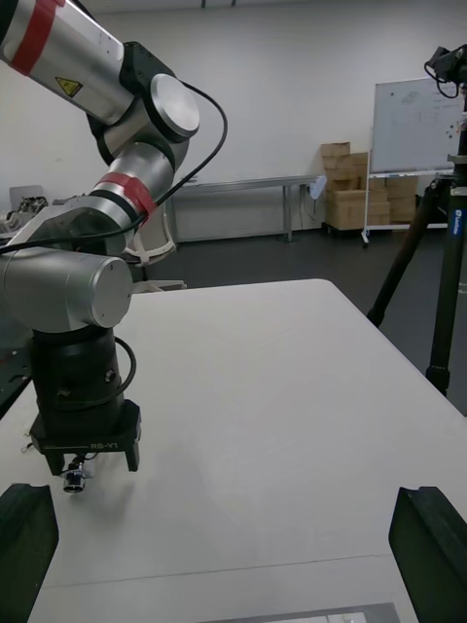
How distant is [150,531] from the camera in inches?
16.27

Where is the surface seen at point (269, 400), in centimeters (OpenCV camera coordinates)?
(6.7, 14.4, 62.6)

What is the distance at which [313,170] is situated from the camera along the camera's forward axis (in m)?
5.099

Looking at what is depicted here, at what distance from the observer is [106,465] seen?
0.512 m

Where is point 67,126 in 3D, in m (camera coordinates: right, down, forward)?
(-2.018, -2.347, 4.767)

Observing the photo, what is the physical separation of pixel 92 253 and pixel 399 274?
0.992 meters

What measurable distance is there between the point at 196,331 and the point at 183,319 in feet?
0.283

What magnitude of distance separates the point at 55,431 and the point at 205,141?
16.453ft

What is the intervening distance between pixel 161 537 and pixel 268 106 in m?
5.272

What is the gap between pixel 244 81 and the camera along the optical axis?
4695 mm

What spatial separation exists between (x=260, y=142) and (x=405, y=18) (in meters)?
2.250

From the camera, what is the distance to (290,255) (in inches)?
175.47

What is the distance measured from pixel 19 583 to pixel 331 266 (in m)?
4.084

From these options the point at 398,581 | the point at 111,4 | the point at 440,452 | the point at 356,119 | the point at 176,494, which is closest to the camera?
the point at 398,581

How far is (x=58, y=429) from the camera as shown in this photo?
1.365 ft

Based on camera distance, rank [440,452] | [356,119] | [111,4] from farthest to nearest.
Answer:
[356,119] > [111,4] > [440,452]

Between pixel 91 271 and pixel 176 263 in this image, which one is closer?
pixel 91 271

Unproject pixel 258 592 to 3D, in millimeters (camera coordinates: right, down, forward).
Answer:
(28, 256, 346)

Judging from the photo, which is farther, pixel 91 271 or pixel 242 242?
pixel 242 242

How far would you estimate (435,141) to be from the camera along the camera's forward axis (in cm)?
417.2

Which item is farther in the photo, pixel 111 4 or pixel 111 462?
pixel 111 4

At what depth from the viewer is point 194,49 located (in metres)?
4.562

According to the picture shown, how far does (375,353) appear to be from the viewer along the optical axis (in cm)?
74.2
